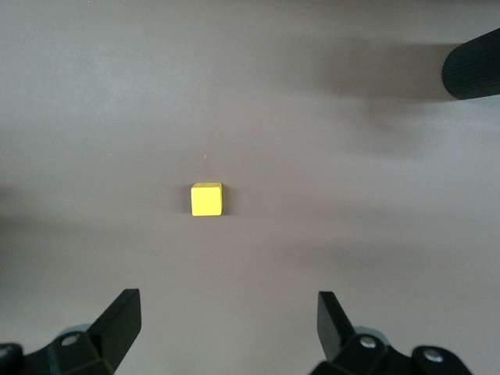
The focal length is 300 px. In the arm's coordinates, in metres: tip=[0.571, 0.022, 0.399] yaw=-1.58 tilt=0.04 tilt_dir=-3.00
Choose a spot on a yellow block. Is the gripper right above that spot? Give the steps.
Yellow block: pixel (205, 193)
Spot straight below the gripper: (242, 187)
Gap right in the picture: about -0.062 m
Gap up in the picture: about -0.001 m
Picture right, in the arm's axes = (cos(yaw), sin(yaw)) = (cos(-1.58), sin(-1.58)) = (-0.009, -1.000)
Picture up, in the arm's axes = (-sin(yaw), cos(yaw)) = (1.000, -0.009)
Move = gap right * picture right + gap up * picture up = -0.062 * (-0.009, -1.000) + (-0.001) * (1.000, -0.009) = (0.000, 0.062) m
New position = tip + move = (0.571, 0.022) + (0.000, 0.062) = (0.571, 0.084) m
Distance to move = sqrt(0.000^2 + 0.062^2) = 0.062 m
Lined up (within 0.02 m)? 0.062 >= 0.02, so no
